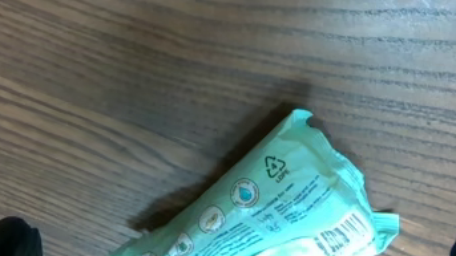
Say whether the arm needs to shift left or right to align with the green packet. Format: JSON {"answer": "right"}
my fingertips and the barcode label, less than 7 cm apart? Format: JSON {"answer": false}
How far does the hand need to go straight ahead to be even with the green packet in centimetres? A rough figure will do. Format: JSON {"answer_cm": 8}
